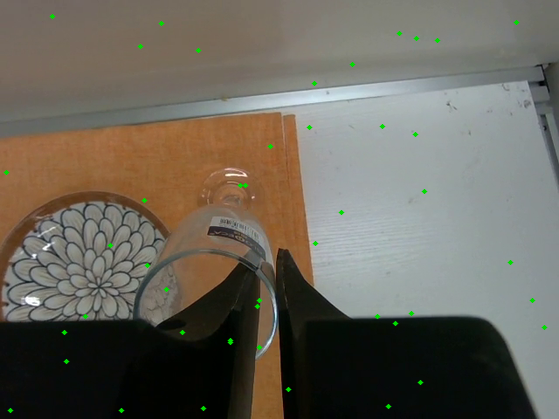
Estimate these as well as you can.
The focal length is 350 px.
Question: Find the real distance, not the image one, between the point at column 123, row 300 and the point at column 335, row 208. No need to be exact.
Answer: 262mm

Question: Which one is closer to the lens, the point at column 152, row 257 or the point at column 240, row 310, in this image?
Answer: the point at column 240, row 310

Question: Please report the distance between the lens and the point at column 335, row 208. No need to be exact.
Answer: 416mm

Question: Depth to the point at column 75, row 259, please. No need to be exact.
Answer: 383mm

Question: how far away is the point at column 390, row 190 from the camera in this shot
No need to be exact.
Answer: 422mm

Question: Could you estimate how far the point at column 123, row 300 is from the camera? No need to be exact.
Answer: 376mm

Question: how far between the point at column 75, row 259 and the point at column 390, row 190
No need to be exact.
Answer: 375mm

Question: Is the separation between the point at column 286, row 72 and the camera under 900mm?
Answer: yes

